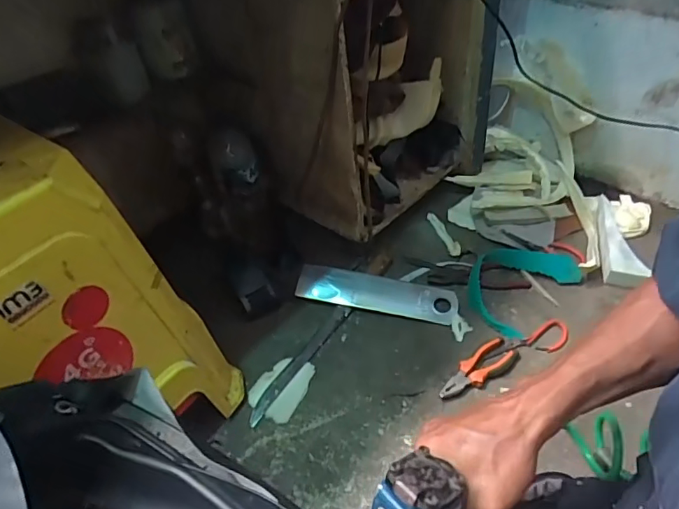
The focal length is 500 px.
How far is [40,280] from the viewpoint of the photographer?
1.688 feet

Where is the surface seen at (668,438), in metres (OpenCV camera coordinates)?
(0.206, 0.115, 0.307)

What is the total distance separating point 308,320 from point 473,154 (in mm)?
565

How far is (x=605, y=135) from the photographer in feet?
3.773

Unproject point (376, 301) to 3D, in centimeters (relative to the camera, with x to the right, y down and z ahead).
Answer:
(7.0, 8.9, 93.1)

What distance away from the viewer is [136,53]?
2.701ft

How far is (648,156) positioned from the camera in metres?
1.140

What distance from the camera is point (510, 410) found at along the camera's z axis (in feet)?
1.217

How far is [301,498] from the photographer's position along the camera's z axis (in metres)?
0.715

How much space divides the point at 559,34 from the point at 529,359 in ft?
2.284

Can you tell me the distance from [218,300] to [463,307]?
0.472 m

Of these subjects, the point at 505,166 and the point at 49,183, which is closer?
the point at 49,183

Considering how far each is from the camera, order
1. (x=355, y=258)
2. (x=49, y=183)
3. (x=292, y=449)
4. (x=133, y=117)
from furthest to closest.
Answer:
(x=355, y=258)
(x=133, y=117)
(x=292, y=449)
(x=49, y=183)

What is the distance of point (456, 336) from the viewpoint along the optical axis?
89.4 cm

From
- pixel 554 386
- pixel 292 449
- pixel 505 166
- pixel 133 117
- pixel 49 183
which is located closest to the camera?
pixel 554 386

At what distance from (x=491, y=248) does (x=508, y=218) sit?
99mm

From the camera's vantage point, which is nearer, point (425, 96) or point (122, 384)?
point (122, 384)

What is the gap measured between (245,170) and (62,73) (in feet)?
1.070

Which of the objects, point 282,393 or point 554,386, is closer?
point 554,386

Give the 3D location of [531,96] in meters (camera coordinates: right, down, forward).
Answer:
(0.455, -0.374, 1.172)

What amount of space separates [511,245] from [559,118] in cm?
35.6

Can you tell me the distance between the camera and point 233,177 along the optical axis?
3.015 ft

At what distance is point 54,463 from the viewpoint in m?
0.472
